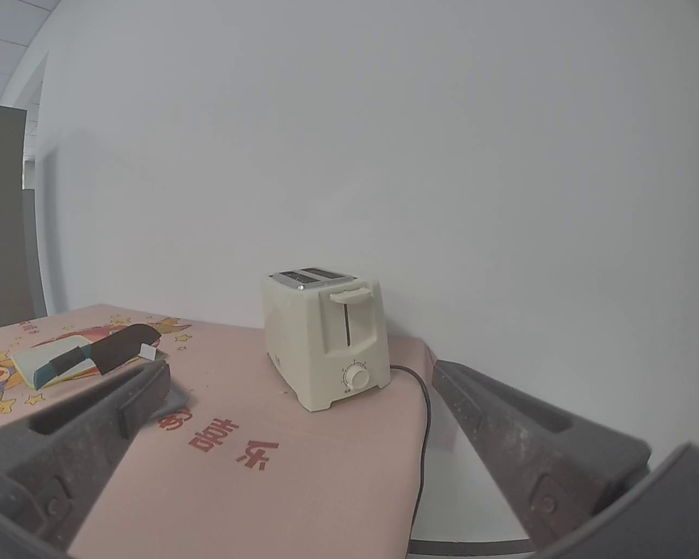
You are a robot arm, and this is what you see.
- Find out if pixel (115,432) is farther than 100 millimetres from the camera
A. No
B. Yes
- A
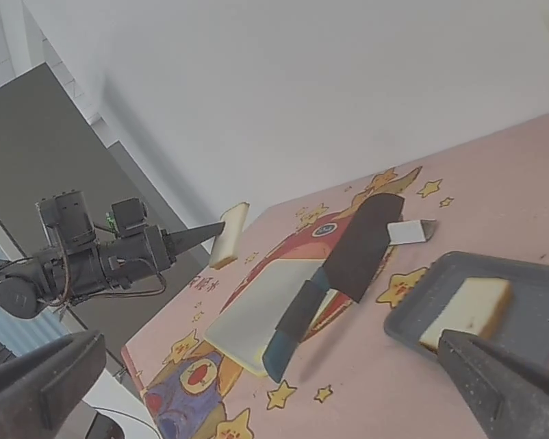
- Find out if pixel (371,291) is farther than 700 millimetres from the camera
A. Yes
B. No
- B
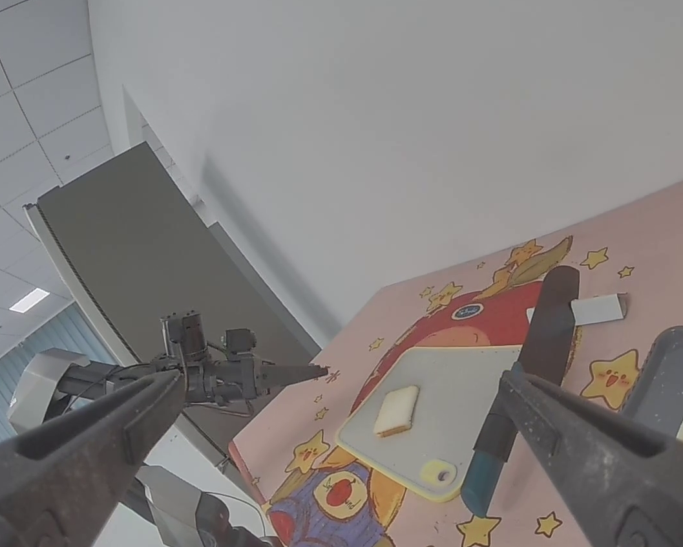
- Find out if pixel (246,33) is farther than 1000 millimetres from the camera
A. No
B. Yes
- A
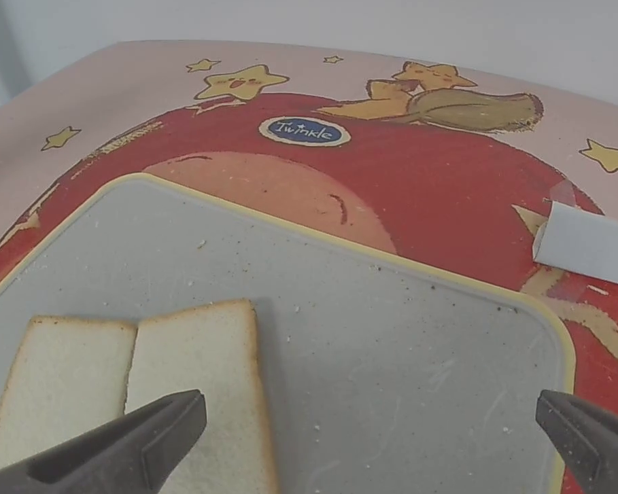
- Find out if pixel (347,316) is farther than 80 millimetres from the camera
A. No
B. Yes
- B
